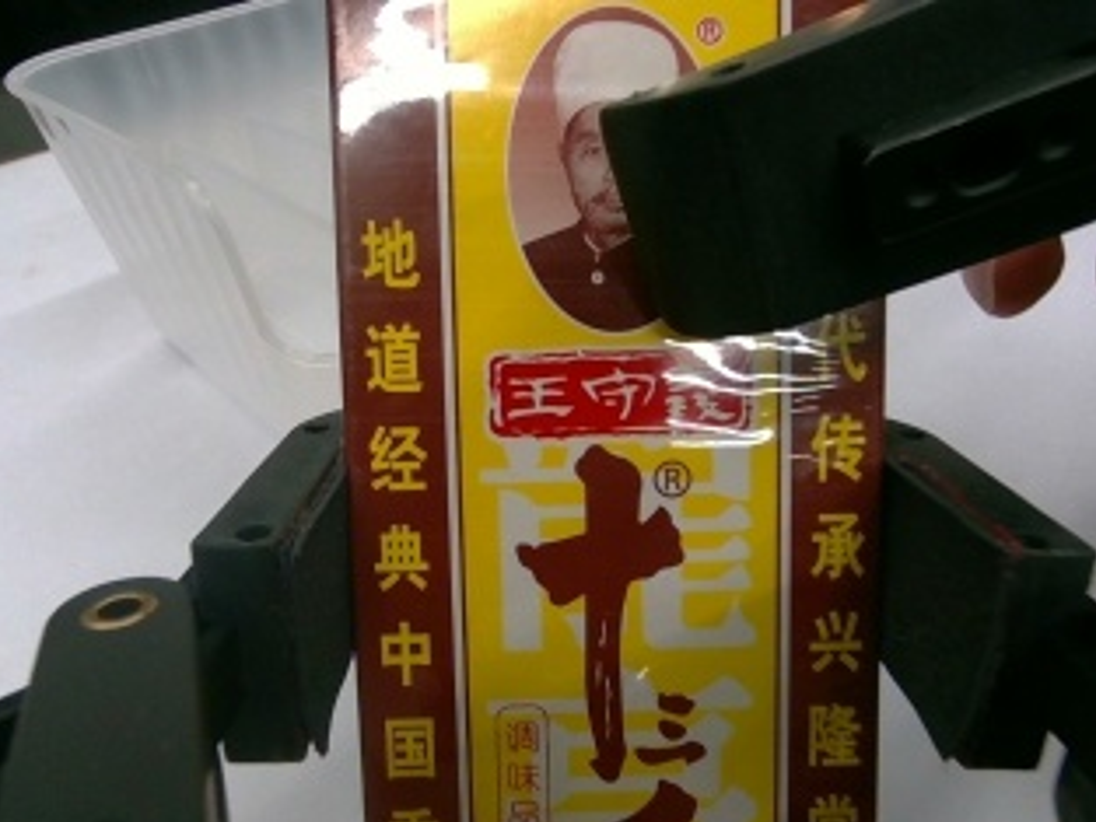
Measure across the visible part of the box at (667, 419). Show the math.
Real size ≈ 5.2 cm
Endpoints: (348, 419), (880, 419)
Size in pixels = 880 - 348 = 532 px
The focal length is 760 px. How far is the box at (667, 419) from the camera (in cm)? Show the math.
Distance = focal length * real size / size in pixels = 760 * 5.2 / 532 = 7.4 cm
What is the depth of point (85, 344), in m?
0.28
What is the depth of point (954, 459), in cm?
7.8
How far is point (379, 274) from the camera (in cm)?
7.3
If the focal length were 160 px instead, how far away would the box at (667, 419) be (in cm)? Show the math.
Distance = focal length * real size / size in pixels = 160 * 5.2 / 532 = 1.6 cm
